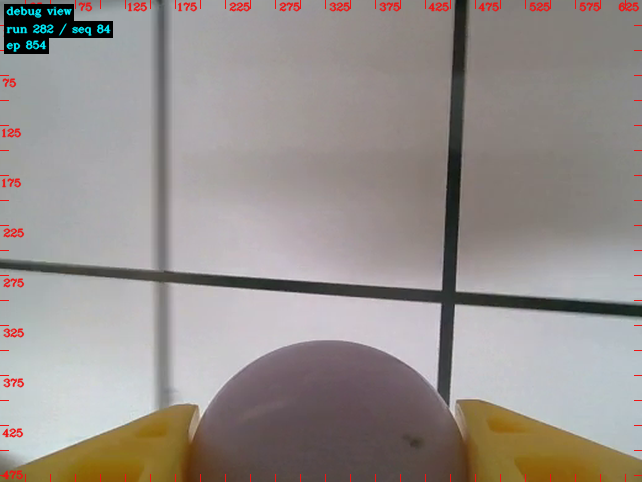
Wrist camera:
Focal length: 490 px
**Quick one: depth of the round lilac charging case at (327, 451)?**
It's about 7 centimetres away.

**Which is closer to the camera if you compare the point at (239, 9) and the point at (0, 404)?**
The point at (239, 9) is closer.

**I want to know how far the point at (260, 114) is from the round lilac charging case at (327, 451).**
Just about 12 centimetres.

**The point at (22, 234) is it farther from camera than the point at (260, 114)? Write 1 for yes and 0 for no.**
1

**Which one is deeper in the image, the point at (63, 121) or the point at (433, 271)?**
Probably the point at (63, 121).

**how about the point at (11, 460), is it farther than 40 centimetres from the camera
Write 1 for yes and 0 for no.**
0

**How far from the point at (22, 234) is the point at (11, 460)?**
Approximately 10 centimetres.

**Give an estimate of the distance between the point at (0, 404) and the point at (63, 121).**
It comes to 12 centimetres.

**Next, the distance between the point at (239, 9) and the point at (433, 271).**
It comes to 11 centimetres.

